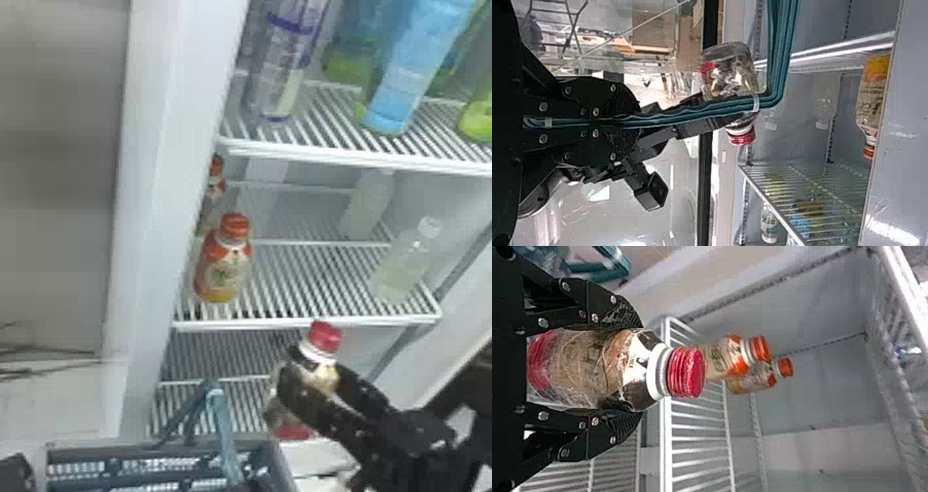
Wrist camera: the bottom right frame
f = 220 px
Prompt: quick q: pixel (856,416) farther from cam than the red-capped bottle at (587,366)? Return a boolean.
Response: true

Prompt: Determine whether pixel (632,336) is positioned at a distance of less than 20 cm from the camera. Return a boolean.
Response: true

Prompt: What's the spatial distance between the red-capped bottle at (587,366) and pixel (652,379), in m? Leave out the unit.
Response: 0.05

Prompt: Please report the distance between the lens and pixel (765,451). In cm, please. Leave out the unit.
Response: 56

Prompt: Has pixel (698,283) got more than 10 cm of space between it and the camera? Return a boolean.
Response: true

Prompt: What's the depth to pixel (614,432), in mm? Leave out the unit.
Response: 145

